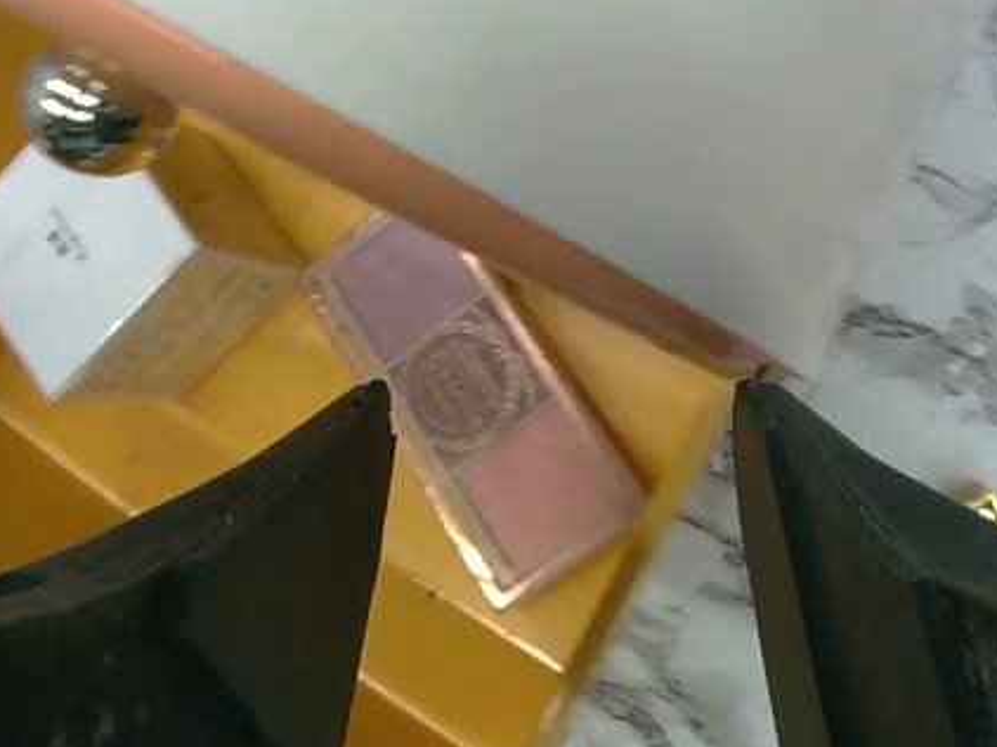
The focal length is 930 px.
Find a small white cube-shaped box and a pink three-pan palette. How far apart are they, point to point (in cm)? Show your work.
Small white cube-shaped box: at (119, 284), depth ≈ 21.9 cm
Pink three-pan palette: at (530, 490), depth ≈ 23.0 cm
Gap in the image plane ≈ 11.0 cm
Depth gap = 23.0 − 21.9 = 1.1 cm
Distance = √(gap in the image plane² + depth gap²) = √(11.0² + 1.1²) = 11.1 cm
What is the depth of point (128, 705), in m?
0.066
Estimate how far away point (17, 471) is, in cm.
25.3
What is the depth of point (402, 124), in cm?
10.0
